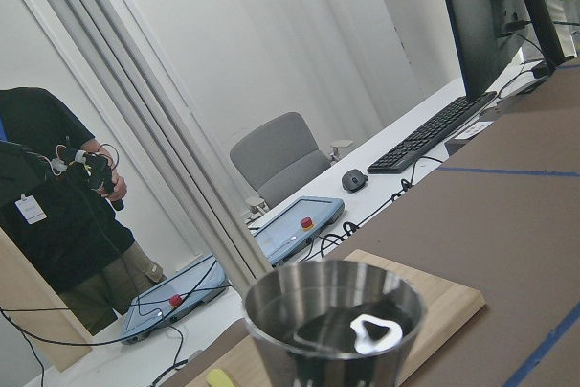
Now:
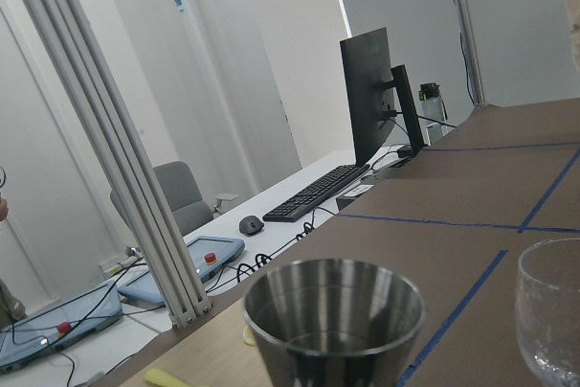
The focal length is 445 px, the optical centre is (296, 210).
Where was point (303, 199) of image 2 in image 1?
[412, 144]
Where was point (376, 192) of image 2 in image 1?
[491, 133]
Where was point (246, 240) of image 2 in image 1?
[347, 199]
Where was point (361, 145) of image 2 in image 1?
[473, 74]
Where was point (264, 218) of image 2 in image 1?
[369, 171]
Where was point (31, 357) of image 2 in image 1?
[151, 329]
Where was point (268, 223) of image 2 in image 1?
[373, 176]
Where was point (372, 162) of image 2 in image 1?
[500, 88]
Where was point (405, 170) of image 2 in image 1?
[534, 98]
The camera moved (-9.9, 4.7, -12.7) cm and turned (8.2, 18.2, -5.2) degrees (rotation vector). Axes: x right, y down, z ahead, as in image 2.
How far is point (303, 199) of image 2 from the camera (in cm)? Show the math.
In image 1: (412, 144)
Lens distortion: small
Corrected for the turn = (412, 144) rotated by (-8.2, -18.2, 5.2) degrees = (270, 214)
Disparity in x = 270 - 303 = -33 px
Pixels from centre = 270 - 296 = -26 px
Depth = (focal length * move right - pixels from centre * move ahead) / disparity = (445 * (-9.9) - (-26) * (-12.7)) / (-33) = (-4405.5 - 330.2) / (-33) = -4735.7 / (-33) = 143.5 cm
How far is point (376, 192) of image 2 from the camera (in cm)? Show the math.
In image 1: (491, 133)
Lens distortion: small
Corrected for the turn = (491, 133) rotated by (-8.2, -18.2, 5.2) degrees = (340, 212)
Disparity in x = 340 - 376 = -36 px
Pixels from centre = 340 - 296 = 44 px
Depth = (focal length * move right - pixels from centre * move ahead) / disparity = (445 * (-9.9) - 44 * (-12.7)) / (-36) = (-4405.5 - (-558.8)) / (-36) = -3846.7 / (-36) = 106.9 cm
